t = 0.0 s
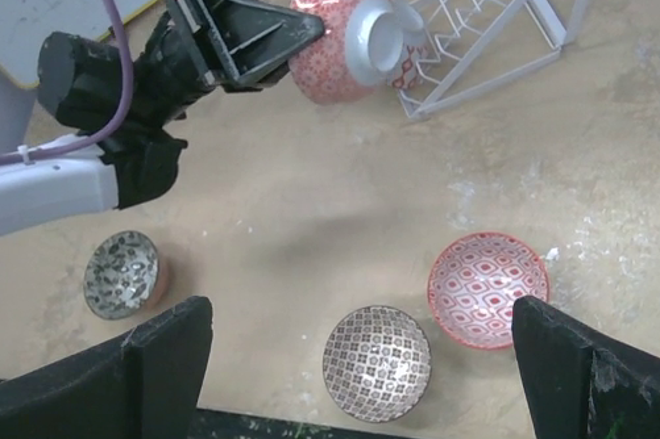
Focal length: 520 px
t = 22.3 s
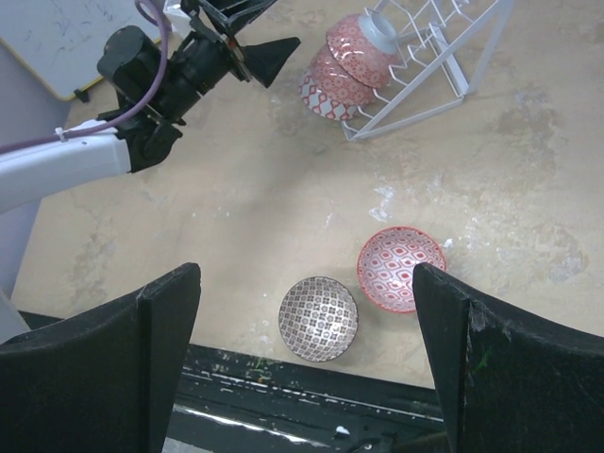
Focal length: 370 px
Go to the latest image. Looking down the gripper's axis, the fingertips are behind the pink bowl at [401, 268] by 8in.
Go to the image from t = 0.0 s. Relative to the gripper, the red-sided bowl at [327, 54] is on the left.
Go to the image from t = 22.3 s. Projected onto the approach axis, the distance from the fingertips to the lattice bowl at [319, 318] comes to 6in.
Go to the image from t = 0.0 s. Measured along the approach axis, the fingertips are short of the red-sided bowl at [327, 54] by 11in.
